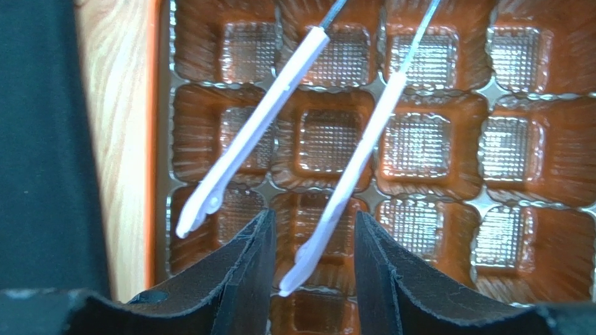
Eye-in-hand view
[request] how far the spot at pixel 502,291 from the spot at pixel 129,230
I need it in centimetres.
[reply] 19.6 cm
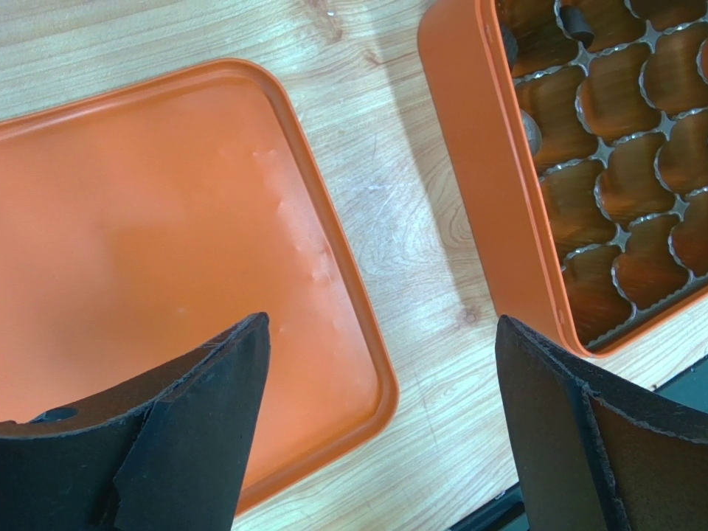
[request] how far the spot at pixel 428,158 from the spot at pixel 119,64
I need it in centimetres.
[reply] 14.1 cm
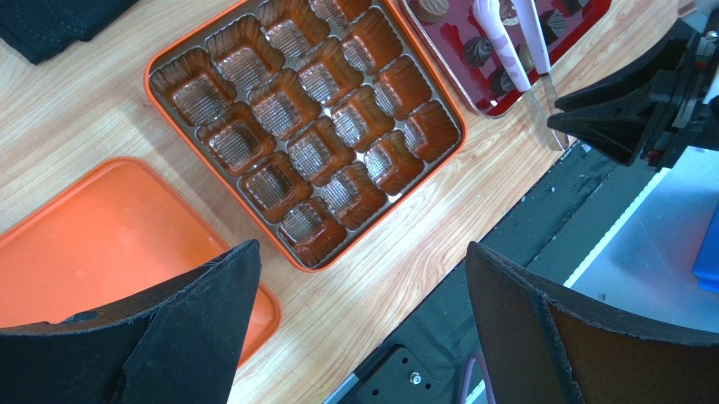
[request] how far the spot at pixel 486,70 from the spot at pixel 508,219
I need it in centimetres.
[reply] 15.9 cm
